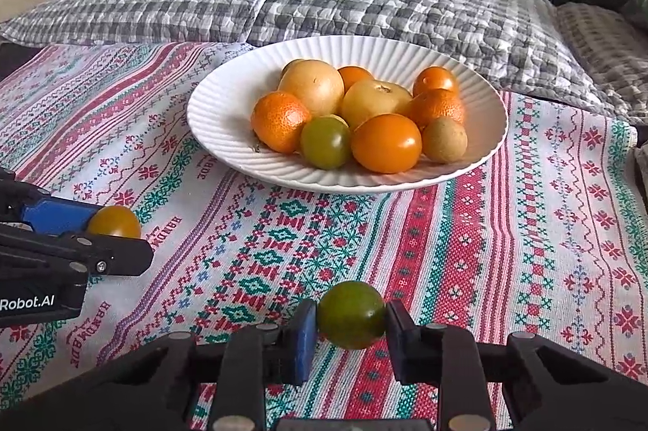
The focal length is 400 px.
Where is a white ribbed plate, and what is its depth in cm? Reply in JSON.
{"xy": [220, 105], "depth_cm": 25.6}
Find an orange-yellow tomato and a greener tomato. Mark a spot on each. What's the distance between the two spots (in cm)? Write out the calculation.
Orange-yellow tomato: pixel (387, 141), depth ≈ 20.3 cm
Greener tomato: pixel (352, 311), depth ≈ 13.1 cm
Difference across the image ≈ 7.2 cm
Depth difference = 20.3 - 13.1 = 7.2 cm
Distance = √(difference across the image² + depth difference²) = √(7.2² + 7.2²) = 10.2 cm
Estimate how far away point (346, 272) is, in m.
0.197
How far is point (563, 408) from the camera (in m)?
0.056
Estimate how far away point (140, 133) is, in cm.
27.6
